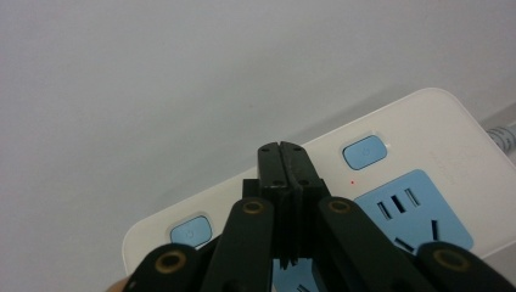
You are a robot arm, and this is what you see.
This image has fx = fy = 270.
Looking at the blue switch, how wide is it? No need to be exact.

Around 12 mm across.

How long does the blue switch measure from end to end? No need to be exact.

19 mm, roughly.

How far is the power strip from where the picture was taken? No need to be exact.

It's 116 mm away.

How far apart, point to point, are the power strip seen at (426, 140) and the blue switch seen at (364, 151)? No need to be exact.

roughly 27 mm

